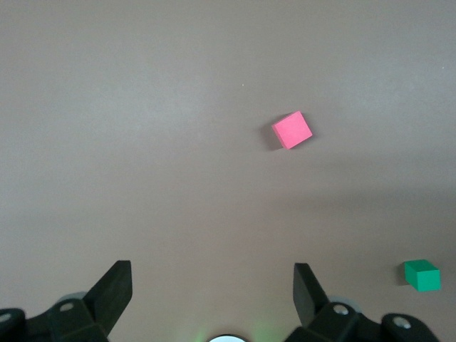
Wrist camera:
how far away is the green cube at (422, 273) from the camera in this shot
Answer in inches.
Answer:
24.4 in
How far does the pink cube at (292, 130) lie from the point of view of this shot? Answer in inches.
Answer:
22.6 in
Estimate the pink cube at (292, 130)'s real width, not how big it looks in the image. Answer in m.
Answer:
0.064 m
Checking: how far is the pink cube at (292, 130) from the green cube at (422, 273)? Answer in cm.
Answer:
44.2 cm
